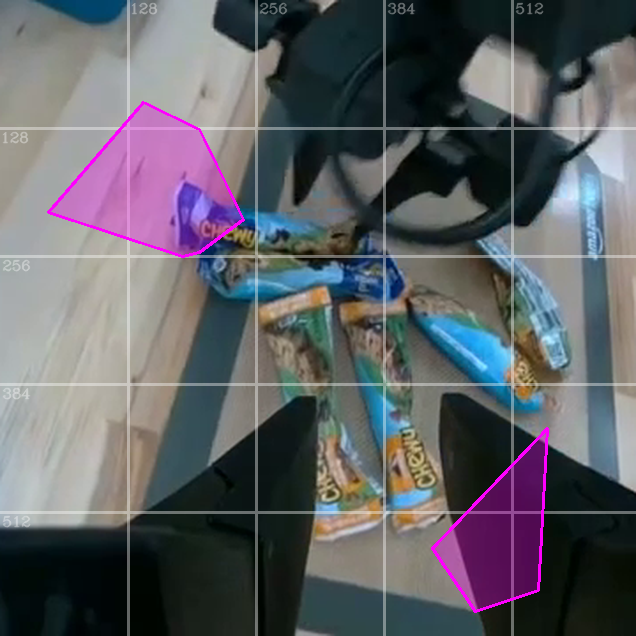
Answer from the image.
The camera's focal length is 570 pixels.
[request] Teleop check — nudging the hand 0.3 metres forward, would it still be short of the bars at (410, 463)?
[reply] No.
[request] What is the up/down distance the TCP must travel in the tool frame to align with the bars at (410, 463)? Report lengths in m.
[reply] down by 0.124
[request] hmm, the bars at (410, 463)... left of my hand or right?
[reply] right
